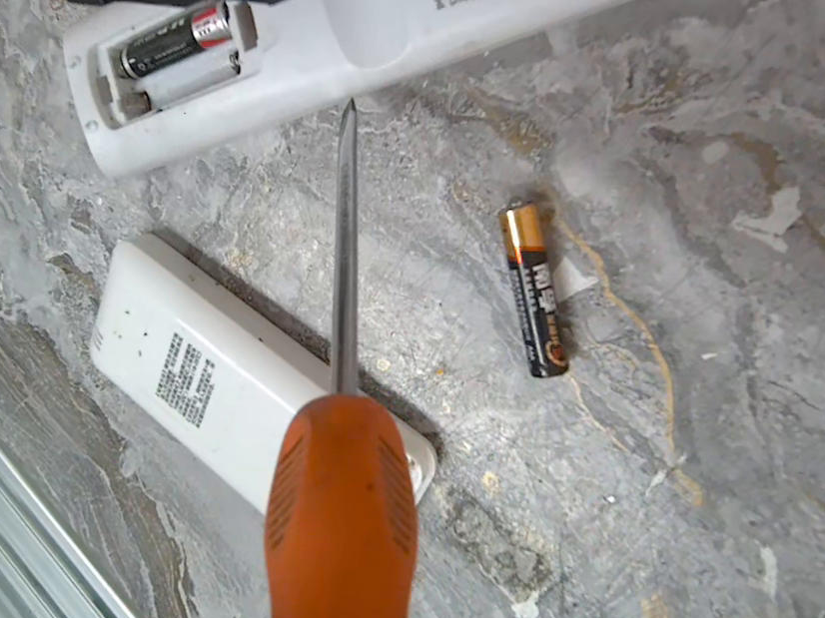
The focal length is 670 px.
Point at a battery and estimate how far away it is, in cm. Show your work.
Position in the image: (526, 256)
Edges: (516, 202), (550, 377)
Span in the image = sqrt((550 - 516)**2 + (377 - 202)**2) = 178 px
Physical span ~ 4.3 cm
Depth = focal length * physical span / span in the image = 670 * 4.3 / 178 = 16.2 cm
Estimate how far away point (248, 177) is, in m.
0.217
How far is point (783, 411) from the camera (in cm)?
15.9
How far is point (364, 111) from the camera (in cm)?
19.4
